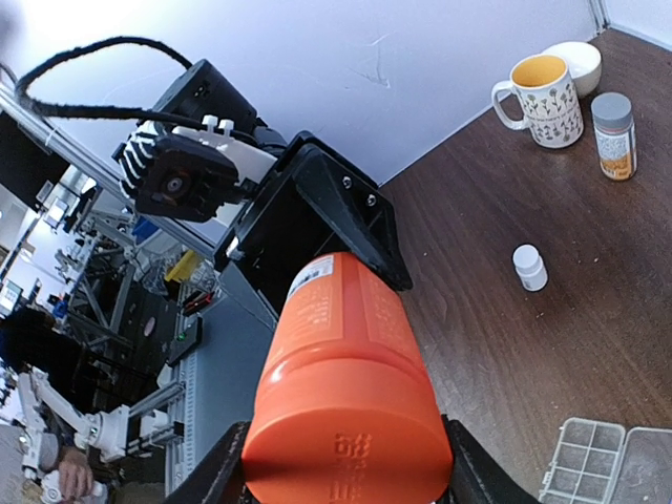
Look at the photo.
1. If the orange plastic bottle located at 347,431 drifted to the right in the image, would it gain clearance from the small white bottle located at 528,263? Return JSON.
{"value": "no"}
2. Which direction in the camera image, left or right, would you advise sending the gripper so it ends up nearer the small white bottle located at 528,263? Return JSON.
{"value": "right"}
3. If someone said the orange plastic bottle located at 347,431 is farther from the camera than the small white bottle located at 528,263, would they be right or wrong? Return JSON.
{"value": "wrong"}
